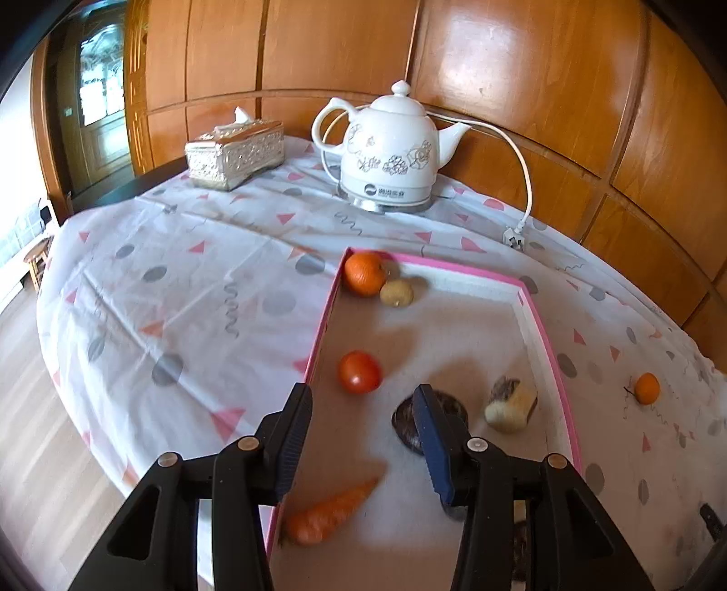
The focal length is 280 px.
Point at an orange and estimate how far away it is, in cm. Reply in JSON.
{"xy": [364, 273], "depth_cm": 22.6}
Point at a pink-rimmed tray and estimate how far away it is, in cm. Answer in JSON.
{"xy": [470, 327], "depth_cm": 23.7}
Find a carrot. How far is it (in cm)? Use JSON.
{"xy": [314, 524], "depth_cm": 10.7}
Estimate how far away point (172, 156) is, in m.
0.754
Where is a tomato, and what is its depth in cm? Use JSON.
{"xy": [359, 372], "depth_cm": 17.0}
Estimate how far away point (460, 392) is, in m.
0.191
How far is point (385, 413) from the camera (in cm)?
17.4
